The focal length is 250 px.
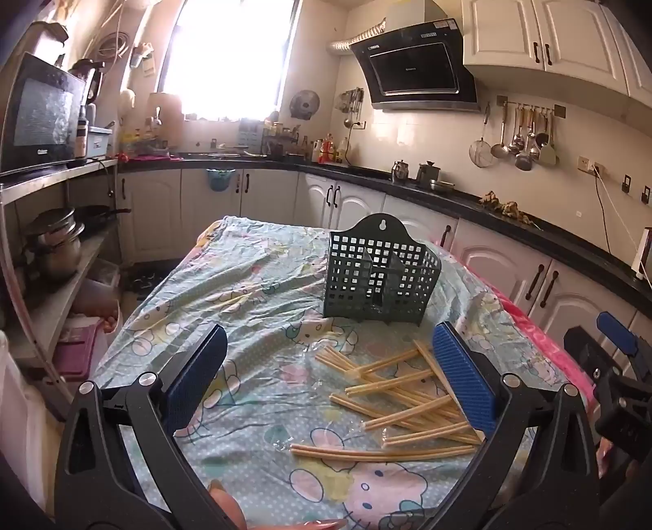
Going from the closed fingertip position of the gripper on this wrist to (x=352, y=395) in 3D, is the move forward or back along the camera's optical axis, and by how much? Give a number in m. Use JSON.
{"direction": "forward", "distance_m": 0.104}

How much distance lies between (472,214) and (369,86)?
1.447 metres

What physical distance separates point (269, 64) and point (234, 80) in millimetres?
372

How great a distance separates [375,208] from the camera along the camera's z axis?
1.187 m

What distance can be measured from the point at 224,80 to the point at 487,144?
204.7cm

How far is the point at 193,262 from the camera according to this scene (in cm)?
48.4

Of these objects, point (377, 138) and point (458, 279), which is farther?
point (377, 138)

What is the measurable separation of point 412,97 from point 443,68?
0.352 metres

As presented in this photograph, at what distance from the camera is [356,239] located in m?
0.421

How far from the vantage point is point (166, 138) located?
58.43 inches

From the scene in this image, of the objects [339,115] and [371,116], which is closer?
[371,116]

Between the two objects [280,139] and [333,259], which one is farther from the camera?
[280,139]

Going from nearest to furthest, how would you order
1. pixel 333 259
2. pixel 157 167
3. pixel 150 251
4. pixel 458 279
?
1. pixel 333 259
2. pixel 458 279
3. pixel 157 167
4. pixel 150 251

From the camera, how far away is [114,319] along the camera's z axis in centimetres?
77.2

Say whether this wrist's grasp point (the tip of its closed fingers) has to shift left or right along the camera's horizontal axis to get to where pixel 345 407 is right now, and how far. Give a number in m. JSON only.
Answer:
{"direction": "right", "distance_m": 0.022}

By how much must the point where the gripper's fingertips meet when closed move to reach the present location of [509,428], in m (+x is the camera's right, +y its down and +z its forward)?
(0.047, 0.008, -0.090)

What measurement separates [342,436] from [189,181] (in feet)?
5.054

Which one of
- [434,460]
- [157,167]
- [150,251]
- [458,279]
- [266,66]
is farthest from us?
[266,66]

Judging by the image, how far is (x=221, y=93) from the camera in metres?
1.641

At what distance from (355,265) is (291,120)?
2.125 metres

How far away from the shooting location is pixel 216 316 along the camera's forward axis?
1.131ft

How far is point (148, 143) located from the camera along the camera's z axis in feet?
4.330

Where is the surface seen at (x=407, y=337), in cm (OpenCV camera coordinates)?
(12.8, 12.1, 36.8)

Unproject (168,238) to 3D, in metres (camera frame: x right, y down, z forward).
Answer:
(-0.997, -0.136, 1.369)

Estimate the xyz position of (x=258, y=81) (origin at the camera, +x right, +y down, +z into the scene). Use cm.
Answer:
(-59.5, -158.5, 176.1)

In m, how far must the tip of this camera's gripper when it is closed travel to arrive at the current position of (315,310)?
0.279

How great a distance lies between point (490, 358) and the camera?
1.066ft
